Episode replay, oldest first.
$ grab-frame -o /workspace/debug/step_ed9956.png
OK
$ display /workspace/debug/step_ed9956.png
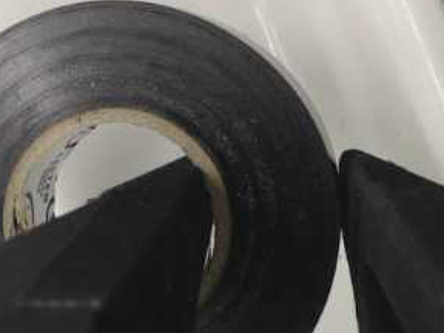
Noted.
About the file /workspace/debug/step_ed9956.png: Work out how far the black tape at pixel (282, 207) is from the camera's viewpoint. 14.6 centimeters.
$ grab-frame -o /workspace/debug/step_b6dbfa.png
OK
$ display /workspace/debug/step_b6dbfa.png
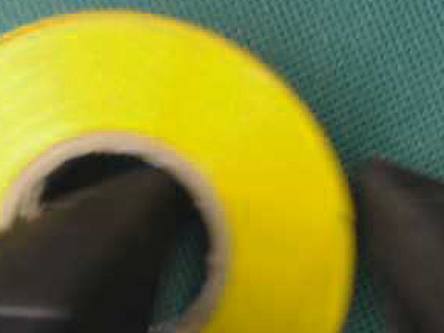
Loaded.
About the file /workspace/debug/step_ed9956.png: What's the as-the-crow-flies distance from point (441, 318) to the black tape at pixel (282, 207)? 5.4 centimeters.
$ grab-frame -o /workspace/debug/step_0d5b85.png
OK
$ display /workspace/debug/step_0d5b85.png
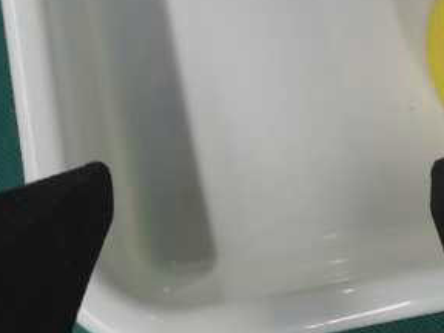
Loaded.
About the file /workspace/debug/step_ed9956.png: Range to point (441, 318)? 9.4 centimeters.
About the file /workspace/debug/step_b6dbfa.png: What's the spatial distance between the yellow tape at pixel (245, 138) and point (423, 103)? 4.3 centimeters.
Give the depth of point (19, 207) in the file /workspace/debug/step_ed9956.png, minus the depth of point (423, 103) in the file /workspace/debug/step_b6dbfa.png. -2.4 centimeters.
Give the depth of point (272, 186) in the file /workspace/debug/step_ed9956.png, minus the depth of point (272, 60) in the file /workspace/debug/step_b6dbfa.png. -2.6 centimeters.
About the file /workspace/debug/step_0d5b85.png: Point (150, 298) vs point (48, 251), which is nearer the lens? Point (48, 251).
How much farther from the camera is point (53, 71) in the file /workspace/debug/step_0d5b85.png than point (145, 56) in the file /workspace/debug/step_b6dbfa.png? 9.1 centimeters.
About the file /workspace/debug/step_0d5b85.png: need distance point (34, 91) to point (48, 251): 10.5 centimeters.
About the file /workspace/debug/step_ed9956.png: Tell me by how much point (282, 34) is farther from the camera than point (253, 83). 6.7 centimeters.
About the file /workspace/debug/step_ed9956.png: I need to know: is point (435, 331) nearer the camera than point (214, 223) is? Yes.
